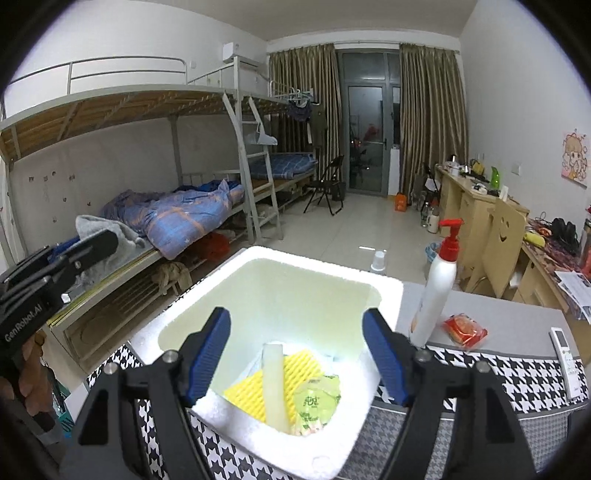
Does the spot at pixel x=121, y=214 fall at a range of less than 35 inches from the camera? no
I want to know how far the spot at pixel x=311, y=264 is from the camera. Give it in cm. Maybe 22.7 centimetres.
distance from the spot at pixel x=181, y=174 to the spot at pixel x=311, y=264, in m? Somewhere around 2.627 metres.
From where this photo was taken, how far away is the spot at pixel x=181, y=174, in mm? Somewhere near 2285 millimetres.
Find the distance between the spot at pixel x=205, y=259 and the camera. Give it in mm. Depth: 1828 millimetres.
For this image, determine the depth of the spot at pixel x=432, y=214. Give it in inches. Roughly 91.6 inches.
